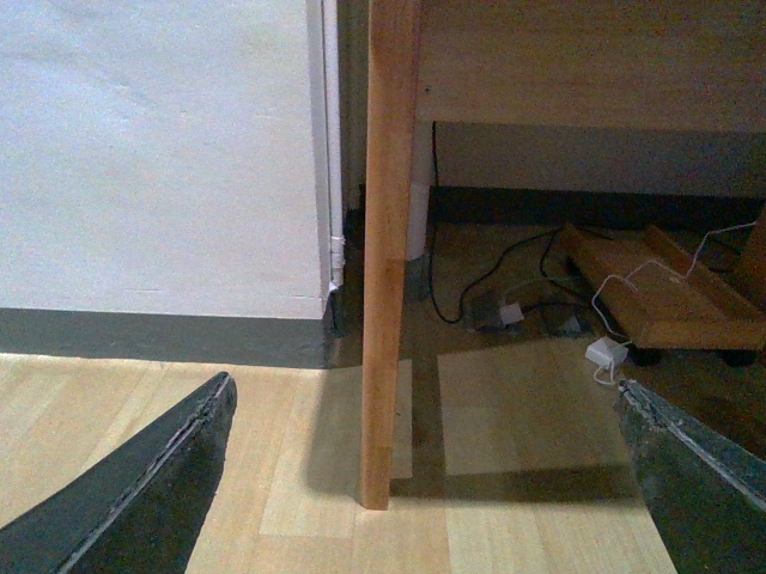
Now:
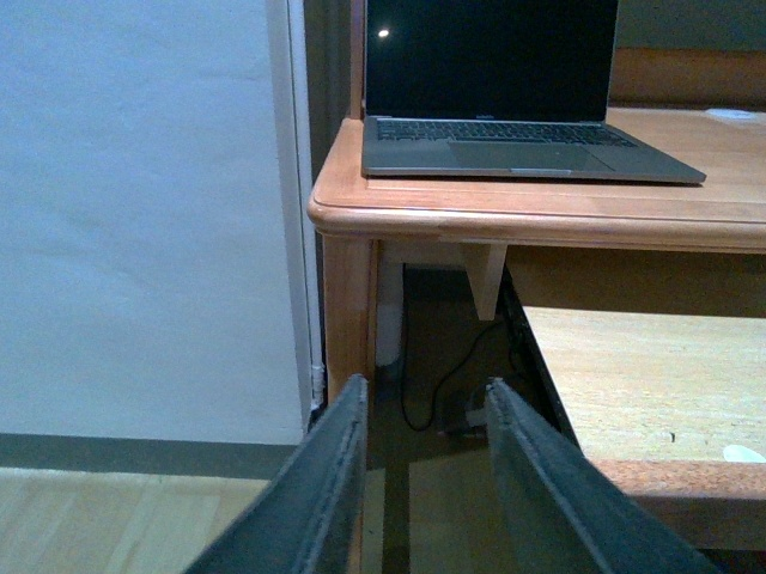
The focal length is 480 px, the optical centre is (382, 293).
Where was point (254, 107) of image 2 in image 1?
[284, 62]
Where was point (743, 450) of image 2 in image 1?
out of view
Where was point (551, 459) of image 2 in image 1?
on the gripper
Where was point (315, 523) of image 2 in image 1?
on the gripper
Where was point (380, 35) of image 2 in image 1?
out of view
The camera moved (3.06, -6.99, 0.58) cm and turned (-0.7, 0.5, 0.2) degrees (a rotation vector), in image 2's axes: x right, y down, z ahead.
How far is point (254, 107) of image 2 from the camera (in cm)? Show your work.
In image 1: (284, 62)
Lens distortion: small
With the camera's turn undone = (284, 62) rotated by (0.7, -0.5, -0.2) degrees = (278, 55)
Disparity in y = 55 - 107 = -52 px
Pixels from centre = 55 - 293 = -238 px
Depth = (focal length * move down - pixels from centre * move ahead) / disparity = (480 * (-6.99) - (-238) * 0.58) / (-52) = (-3355.2 - (-138.04)) / (-52) = -3217.16 / (-52) = 61.9 cm
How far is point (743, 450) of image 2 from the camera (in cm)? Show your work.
In image 1: out of view, so can't triangulate
Depth by eye: about 26.4 cm
